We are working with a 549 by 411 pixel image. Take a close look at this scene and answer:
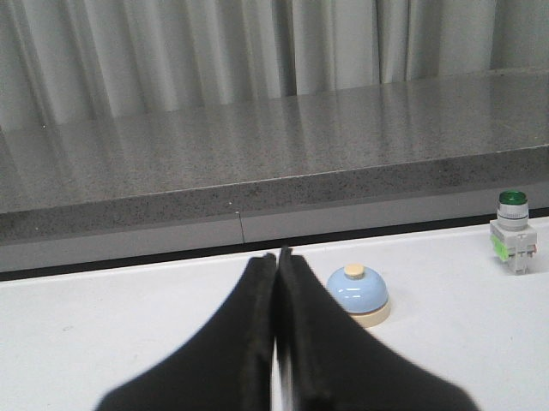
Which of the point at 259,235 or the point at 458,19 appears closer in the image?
the point at 259,235

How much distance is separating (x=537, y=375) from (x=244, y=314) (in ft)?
1.080

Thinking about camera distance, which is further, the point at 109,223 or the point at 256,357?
the point at 109,223

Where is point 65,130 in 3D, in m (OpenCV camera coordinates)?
(-0.521, -0.139, 1.053)

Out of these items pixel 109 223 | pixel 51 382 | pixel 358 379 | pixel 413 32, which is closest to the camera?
pixel 358 379

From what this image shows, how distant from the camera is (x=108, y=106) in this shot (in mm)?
1160

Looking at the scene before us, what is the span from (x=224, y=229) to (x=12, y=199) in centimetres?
29.4

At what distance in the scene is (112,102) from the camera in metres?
1.128

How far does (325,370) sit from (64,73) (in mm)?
1240

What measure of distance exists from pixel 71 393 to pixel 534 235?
1.477ft

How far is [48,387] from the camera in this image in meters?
0.370

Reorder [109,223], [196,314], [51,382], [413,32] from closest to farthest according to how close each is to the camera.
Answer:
[51,382], [196,314], [109,223], [413,32]

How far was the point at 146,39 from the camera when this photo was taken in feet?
3.585

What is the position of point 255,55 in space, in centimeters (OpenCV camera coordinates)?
(-5.3, -34.9, 112.1)

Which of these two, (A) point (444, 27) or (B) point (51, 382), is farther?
(A) point (444, 27)

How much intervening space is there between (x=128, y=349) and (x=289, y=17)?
90.7 cm

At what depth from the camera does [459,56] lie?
114.5 cm

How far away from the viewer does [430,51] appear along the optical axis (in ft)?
3.716

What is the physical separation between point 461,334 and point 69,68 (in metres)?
1.125

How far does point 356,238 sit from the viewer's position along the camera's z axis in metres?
0.564

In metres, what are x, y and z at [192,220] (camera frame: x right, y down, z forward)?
(-0.106, 0.044, 0.539)

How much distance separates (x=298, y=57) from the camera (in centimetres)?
108.9

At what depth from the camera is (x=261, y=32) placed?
1.080 metres
